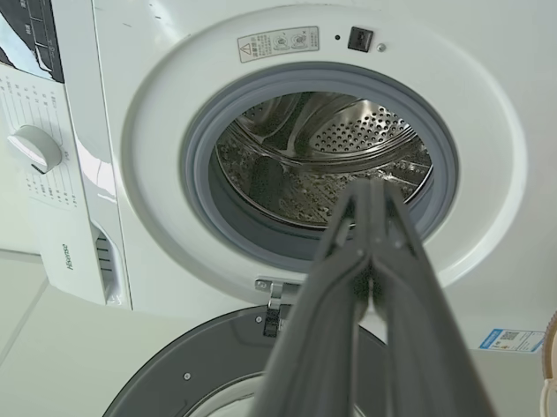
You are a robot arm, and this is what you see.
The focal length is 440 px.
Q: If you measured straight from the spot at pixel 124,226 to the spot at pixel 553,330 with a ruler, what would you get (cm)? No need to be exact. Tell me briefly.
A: distance from the spot at pixel 124,226 to the spot at pixel 553,330 is roughly 59 cm
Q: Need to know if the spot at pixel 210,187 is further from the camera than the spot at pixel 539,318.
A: Nope
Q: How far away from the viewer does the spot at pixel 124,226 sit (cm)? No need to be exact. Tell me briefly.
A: Looking through the camera, the spot at pixel 124,226 is about 62 cm away.
